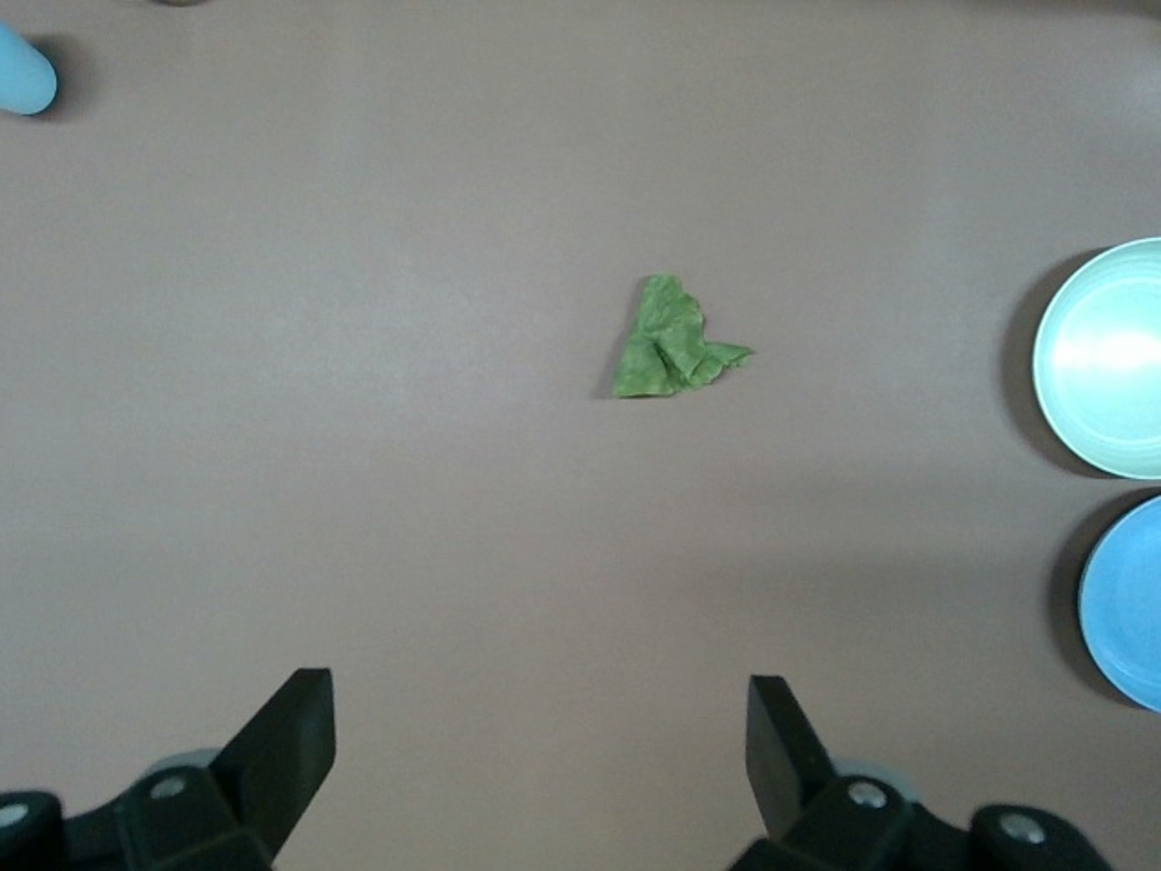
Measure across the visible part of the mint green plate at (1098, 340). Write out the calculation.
Actual size ~ 17.1 cm
Opposite edges: (1096, 258), (1096, 465)
Size in pixels = 465 - 258 = 207 px
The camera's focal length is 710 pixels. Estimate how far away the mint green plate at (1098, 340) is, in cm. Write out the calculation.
Depth = focal length * actual size / size in pixels = 710 * 17.1 / 207 = 58.7 cm
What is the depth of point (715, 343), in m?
0.61
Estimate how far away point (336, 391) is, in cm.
62.9
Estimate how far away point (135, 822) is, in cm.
10.1
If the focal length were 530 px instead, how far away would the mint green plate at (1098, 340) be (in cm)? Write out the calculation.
Depth = focal length * actual size / size in pixels = 530 * 17.1 / 207 = 43.8 cm
